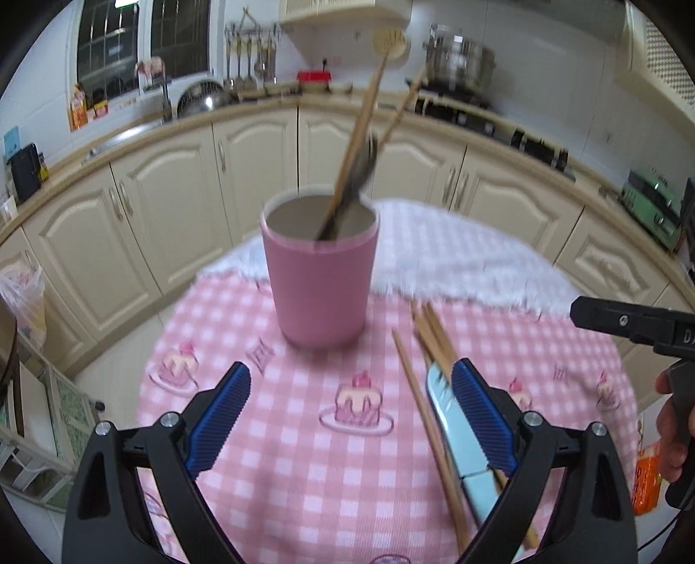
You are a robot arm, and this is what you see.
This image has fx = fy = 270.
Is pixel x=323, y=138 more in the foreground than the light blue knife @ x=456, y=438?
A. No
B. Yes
A
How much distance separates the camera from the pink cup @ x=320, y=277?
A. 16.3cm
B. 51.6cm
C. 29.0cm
A
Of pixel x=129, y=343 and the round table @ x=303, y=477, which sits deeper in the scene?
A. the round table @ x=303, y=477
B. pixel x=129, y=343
B
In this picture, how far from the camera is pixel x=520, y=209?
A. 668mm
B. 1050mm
A
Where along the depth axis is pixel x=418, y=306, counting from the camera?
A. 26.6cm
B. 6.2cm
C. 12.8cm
A
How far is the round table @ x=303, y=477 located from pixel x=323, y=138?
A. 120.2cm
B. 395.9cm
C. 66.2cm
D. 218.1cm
A
